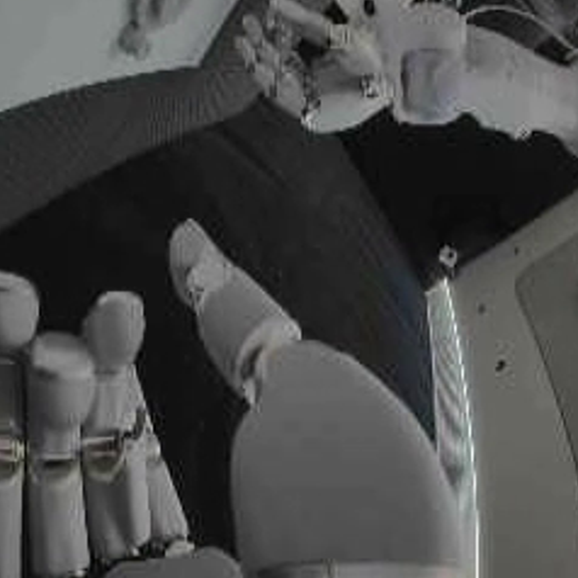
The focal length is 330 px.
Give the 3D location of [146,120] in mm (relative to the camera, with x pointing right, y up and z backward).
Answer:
(-166, 177, -370)

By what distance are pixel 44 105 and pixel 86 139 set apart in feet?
0.278

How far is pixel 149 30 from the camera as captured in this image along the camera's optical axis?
0.704 feet

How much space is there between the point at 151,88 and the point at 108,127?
6.4 centimetres

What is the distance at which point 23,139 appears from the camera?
0.185 m

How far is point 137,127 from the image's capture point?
36.0 centimetres

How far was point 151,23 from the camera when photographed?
210 millimetres

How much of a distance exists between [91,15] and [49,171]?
5.28 inches

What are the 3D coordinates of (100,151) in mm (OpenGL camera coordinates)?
(-200, 132, -317)

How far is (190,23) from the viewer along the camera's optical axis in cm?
28.2

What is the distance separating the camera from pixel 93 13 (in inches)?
6.51

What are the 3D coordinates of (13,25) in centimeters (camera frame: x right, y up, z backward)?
(-13.3, 12.4, -11.6)

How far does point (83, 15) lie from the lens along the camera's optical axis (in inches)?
6.28

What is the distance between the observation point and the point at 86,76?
0.670 feet

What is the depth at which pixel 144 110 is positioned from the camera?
34.7 centimetres

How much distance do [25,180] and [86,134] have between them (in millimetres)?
73
